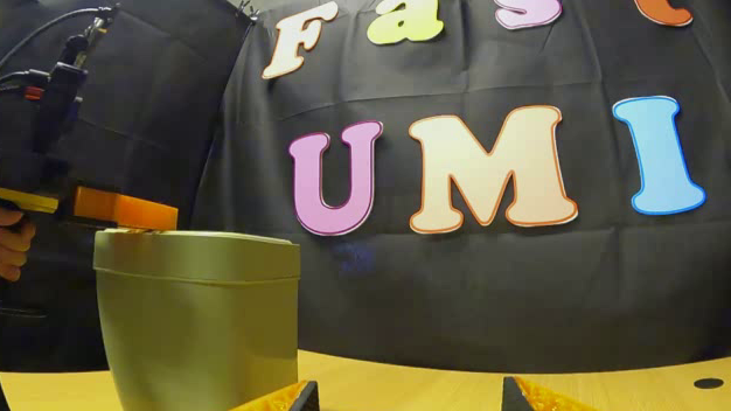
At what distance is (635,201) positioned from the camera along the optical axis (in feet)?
2.052

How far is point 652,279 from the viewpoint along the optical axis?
1.889ft

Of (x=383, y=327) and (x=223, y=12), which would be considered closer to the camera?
(x=383, y=327)

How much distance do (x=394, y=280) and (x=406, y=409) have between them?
1.235 feet

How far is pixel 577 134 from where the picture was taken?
2.352ft

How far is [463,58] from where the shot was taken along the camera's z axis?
0.900m

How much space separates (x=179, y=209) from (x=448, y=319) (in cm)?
89.4

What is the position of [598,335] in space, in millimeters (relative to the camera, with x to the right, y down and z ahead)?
(470, 305, 611)

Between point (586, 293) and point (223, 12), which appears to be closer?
point (586, 293)

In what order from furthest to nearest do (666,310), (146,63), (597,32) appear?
1. (146,63)
2. (597,32)
3. (666,310)

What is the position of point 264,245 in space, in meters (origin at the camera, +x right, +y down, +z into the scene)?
(-0.104, 0.046, 0.370)

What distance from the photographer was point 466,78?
881 millimetres

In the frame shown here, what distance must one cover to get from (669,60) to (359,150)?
0.878 meters

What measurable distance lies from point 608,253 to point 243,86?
4.257 ft

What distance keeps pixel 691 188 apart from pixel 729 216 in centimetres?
12.1

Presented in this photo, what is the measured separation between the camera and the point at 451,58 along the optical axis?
0.916m

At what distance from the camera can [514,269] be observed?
2.393ft

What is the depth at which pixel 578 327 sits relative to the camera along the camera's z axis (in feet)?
2.086

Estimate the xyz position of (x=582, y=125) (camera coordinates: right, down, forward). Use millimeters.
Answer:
(478, -210, 716)

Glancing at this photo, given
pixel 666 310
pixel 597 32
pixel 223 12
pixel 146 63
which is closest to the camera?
pixel 666 310

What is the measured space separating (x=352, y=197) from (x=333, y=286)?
0.861 ft

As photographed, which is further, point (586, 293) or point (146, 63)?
point (146, 63)

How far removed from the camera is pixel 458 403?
540 millimetres
